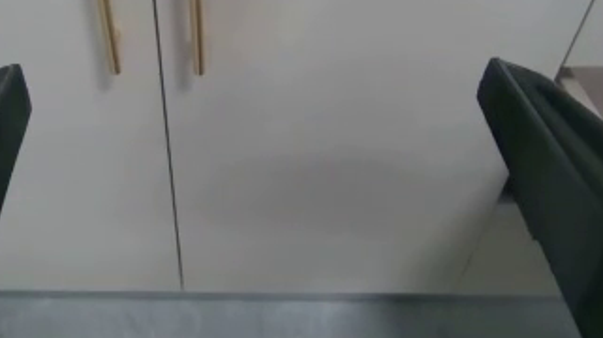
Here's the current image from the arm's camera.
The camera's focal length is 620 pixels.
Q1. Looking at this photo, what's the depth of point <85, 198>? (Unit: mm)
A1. Around 750 mm

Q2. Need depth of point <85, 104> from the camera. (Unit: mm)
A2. Around 632 mm

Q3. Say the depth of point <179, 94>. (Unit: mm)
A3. Around 633 mm

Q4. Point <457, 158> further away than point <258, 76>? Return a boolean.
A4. True

